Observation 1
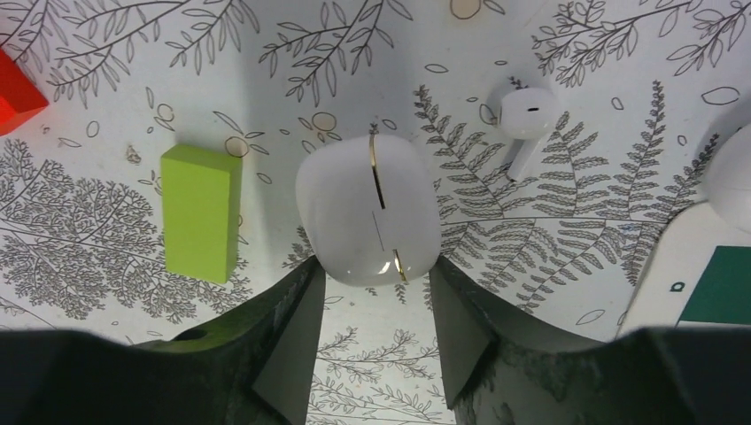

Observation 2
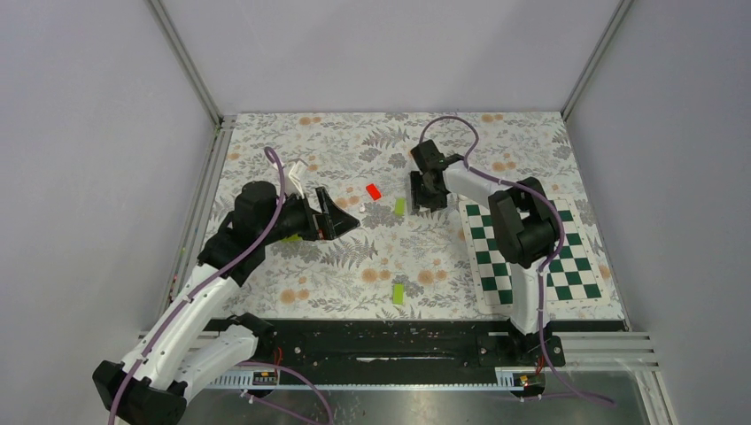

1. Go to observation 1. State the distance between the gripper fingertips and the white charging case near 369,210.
1.4 inches, roughly.
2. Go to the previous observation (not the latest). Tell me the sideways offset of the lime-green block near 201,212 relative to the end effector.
Should be 2.5 inches left.
